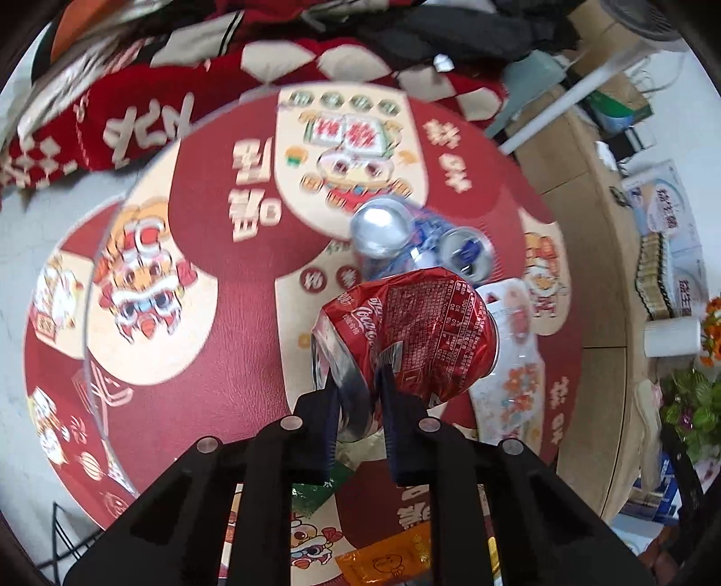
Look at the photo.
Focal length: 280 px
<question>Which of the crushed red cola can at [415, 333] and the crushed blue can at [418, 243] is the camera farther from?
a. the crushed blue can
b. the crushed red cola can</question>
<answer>a</answer>
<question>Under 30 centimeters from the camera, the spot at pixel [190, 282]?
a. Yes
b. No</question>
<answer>a</answer>
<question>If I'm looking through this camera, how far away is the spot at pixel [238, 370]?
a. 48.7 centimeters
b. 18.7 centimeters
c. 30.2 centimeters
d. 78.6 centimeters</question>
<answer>b</answer>
